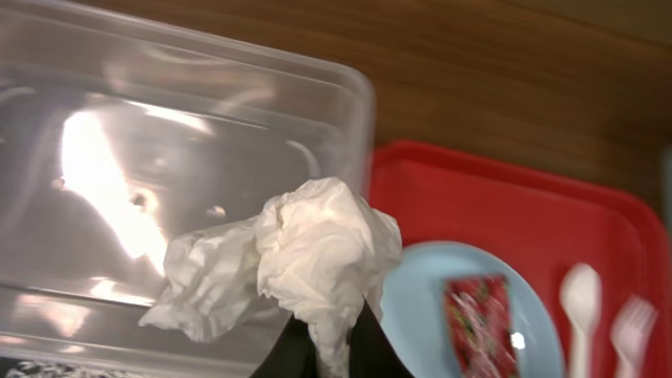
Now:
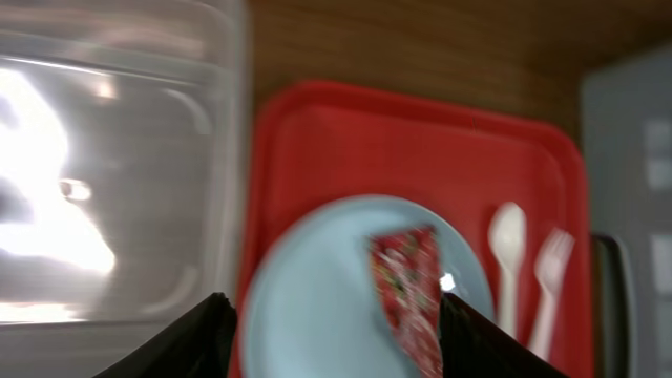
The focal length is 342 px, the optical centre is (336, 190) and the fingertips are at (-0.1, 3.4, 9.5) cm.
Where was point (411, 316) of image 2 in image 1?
[480, 360]
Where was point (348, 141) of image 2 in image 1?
[431, 193]
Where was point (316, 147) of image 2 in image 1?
[403, 196]
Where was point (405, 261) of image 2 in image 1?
[477, 306]
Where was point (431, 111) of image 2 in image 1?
[508, 173]
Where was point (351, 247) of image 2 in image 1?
[427, 286]
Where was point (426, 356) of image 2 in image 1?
out of view
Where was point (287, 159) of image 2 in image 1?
[378, 204]
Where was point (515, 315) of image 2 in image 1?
[587, 376]
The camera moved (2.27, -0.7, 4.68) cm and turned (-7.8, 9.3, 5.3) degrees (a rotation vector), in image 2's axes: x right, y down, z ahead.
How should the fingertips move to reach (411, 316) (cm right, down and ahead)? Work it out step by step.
Same point in image 1: (480, 360)
Lens distortion: small
Without the rotation = (480, 360) rotated by (7.8, -9.3, -5.3) degrees = (424, 288)
Parallax in y = 288 - 316 = -28 px
Pixels from centre = 288 - 190 = 98 px
Depth = (focal length · move down - pixels from centre · move ahead) / parallax = (342 · (-0.7) - 98 · 4.68) / (-28) = (-239.4 - 458.64) / (-28) = -698.04 / (-28) = 24.9 cm
Right of the camera = (x - centre x) · depth / focal length = (411 - 336) · 24.9 / 342 = 5.5 cm
Down from the camera = (y - centre y) · depth / focal length = (316 - 190) · 24.9 / 342 = 9.2 cm
Offset = (right, down, depth) - fingertips = (5.5, 9.2, 24.9) - (-0.1, 3.4, 9.5) = (5.6, 5.8, 15.4) cm
Between the fingers? no
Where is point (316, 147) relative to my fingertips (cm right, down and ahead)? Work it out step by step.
Same point in image 1: (403, 196)
Lens distortion: small
Without the rotation = (403, 196) rotated by (7.8, -9.3, -5.3) degrees = (345, 146)
Parallax in x = 345 - 316 = 29 px
Pixels from centre = 345 - 336 = 9 px
Depth = (focal length · move right - pixels from centre · move ahead) / parallax = (342 · 2.27 - 9 · 4.68) / 29 = (776.34 - 42.12) / 29 = 734.22 / 29 = 25.3 cm
Right of the camera = (x - centre x) · depth / focal length = (316 - 336) · 25.3 / 342 = -1.5 cm
Down from the camera = (y - centre y) · depth / focal length = (147 - 190) · 25.3 / 342 = -3.2 cm
Offset = (right, down, depth) - fingertips = (-1.5, -3.2, 25.3) - (-0.1, 3.4, 9.5) = (-1.4, -6.6, 15.8) cm
Between the fingers? no
